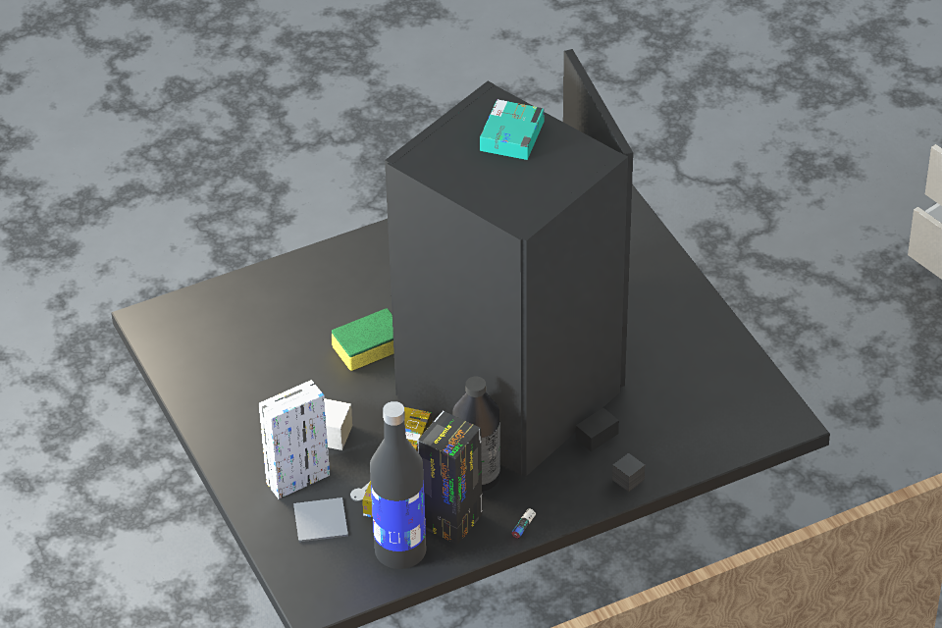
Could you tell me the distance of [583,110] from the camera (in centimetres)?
419.5

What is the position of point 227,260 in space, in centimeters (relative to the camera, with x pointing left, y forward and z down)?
(48.0, 557.4, -10.5)

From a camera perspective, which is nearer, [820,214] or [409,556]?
[409,556]

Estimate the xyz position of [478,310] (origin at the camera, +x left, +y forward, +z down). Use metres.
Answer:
(-0.011, 4.098, -0.005)

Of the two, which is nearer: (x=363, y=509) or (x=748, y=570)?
(x=748, y=570)

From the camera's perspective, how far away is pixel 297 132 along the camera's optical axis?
5840mm

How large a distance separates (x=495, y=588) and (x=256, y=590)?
41.9 centimetres

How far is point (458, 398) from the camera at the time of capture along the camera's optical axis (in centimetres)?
426.9

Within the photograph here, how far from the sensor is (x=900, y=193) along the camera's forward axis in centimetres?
568.4

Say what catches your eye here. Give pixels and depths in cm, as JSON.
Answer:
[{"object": "cube", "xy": [628, 472], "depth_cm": 422.7}, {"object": "battery", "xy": [523, 523], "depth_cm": 418.6}]

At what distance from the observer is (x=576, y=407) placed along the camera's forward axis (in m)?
4.296

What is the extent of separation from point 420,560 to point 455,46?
6.873ft

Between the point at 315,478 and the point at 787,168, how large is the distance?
1804mm

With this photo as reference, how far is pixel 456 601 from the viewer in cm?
495.6

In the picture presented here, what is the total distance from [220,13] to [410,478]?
7.636 feet

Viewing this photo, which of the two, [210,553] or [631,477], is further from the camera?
[210,553]

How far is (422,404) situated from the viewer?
435.0 centimetres

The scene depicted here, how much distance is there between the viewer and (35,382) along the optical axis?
17.539 feet
